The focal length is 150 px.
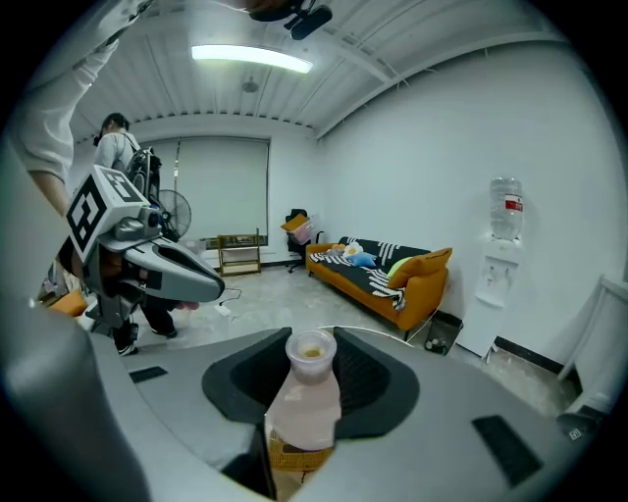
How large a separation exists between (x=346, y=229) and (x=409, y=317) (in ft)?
5.866

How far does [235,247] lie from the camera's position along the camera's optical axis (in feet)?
7.863

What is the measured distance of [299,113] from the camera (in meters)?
2.175

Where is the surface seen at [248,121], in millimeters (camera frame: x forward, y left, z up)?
(2141, 1269, 2463)

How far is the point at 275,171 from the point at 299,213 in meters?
0.967

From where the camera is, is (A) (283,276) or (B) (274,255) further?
(B) (274,255)

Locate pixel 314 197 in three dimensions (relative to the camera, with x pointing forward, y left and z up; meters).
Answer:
(3.043, 0.021, 1.124)

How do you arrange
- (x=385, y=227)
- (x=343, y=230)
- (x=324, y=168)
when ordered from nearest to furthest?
(x=385, y=227)
(x=343, y=230)
(x=324, y=168)

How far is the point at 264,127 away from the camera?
2.317m

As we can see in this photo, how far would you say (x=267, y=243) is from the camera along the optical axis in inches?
113.00

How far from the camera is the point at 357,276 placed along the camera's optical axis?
1385 millimetres

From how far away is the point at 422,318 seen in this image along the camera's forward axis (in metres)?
0.972

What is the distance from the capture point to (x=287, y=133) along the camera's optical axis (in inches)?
101.12

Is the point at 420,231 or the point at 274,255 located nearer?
the point at 420,231

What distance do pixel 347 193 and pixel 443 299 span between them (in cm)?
200.5

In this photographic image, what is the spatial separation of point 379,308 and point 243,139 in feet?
11.577

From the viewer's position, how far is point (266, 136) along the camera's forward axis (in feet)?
8.030
